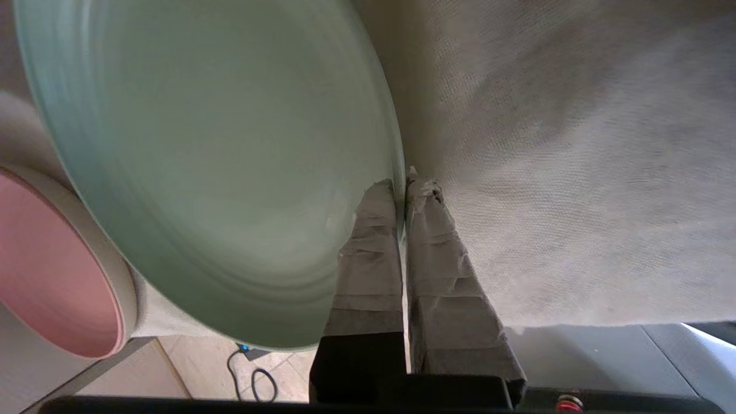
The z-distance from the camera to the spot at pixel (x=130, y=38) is 16.7 centimeters.
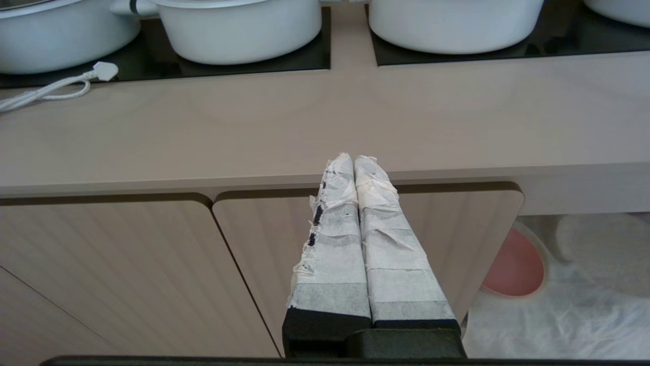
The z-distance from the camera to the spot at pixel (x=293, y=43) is 58.3 centimeters.
